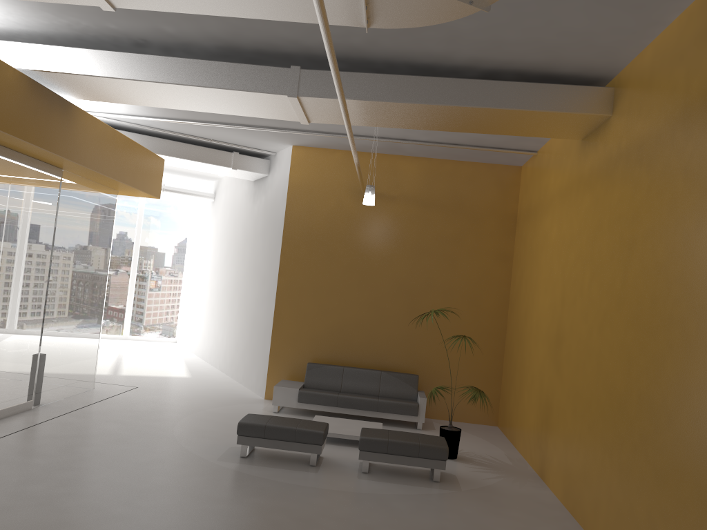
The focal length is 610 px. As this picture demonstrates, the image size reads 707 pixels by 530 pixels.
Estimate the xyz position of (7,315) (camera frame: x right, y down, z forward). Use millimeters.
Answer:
(-4259, 625, 7547)

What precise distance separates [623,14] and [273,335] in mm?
7531

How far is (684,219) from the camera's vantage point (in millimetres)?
4454

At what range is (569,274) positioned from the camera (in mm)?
7176

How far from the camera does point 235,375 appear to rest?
1235cm

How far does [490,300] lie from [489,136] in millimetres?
2982

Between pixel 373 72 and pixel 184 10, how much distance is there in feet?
8.44

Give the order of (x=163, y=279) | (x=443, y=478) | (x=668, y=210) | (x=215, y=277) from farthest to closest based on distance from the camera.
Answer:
(x=163, y=279)
(x=215, y=277)
(x=443, y=478)
(x=668, y=210)

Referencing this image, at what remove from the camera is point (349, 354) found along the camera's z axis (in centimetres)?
1064

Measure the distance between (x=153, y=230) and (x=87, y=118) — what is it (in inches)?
391

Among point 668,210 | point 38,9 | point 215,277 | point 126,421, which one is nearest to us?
point 668,210

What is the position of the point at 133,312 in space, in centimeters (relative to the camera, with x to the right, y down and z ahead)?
(-624, 136, 1736)

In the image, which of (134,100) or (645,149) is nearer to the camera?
(645,149)

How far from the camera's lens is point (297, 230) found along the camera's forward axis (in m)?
10.8

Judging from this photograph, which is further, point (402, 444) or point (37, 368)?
point (37, 368)

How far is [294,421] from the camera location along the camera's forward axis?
729 centimetres

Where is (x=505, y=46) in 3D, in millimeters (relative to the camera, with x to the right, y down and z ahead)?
(1443, -2080, 5829)

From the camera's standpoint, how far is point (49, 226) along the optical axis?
825 centimetres

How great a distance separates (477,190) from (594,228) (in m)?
4.32

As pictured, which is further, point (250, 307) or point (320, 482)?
point (250, 307)

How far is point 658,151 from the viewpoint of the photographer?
5033mm

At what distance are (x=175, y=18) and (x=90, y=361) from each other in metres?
6.03

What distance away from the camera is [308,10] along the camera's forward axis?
4620mm
